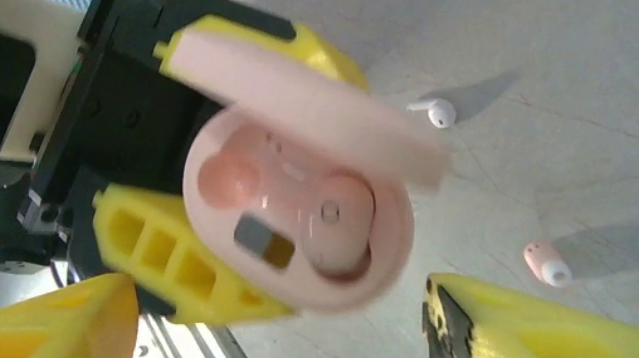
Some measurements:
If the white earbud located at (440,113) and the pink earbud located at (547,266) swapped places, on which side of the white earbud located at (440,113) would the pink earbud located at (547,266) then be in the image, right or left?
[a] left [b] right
a
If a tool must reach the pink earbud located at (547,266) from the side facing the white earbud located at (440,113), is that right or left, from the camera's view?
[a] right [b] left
b
